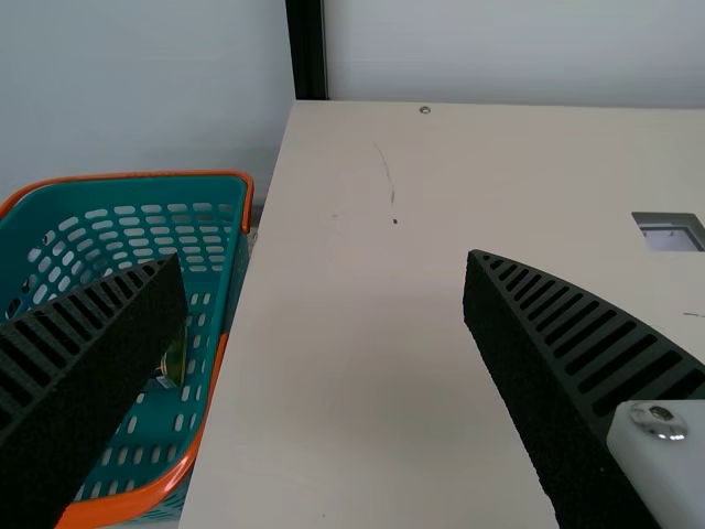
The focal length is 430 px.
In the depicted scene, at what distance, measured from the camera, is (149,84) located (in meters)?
0.603

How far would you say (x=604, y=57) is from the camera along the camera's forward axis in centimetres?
55.1

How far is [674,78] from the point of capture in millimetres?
566

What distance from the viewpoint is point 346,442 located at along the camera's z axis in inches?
10.94

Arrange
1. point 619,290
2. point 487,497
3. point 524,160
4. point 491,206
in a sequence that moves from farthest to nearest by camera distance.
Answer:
1. point 524,160
2. point 491,206
3. point 619,290
4. point 487,497

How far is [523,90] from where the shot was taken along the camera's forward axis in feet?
1.924

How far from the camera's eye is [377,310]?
346 mm

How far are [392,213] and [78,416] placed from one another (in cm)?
35.8

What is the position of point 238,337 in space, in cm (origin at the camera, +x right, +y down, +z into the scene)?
(-8.7, 6.1, 32.9)

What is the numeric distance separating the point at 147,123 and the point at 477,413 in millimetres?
620

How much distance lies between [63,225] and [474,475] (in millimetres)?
547

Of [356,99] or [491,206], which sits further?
[356,99]

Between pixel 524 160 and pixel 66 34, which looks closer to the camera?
pixel 524 160

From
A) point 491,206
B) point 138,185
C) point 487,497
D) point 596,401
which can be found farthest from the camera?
point 138,185

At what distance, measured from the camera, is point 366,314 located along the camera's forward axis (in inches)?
13.51

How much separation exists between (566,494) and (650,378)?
2.6 centimetres

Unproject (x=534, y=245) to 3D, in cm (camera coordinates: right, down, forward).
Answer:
(16.7, -1.1, 39.3)

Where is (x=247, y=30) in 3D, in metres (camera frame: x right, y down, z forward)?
(-0.134, -0.290, 0.545)

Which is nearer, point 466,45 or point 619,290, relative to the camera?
point 619,290

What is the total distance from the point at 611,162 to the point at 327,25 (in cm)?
37.6

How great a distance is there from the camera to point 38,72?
1.946 ft

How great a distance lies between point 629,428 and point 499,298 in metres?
0.044

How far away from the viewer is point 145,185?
1.782 ft
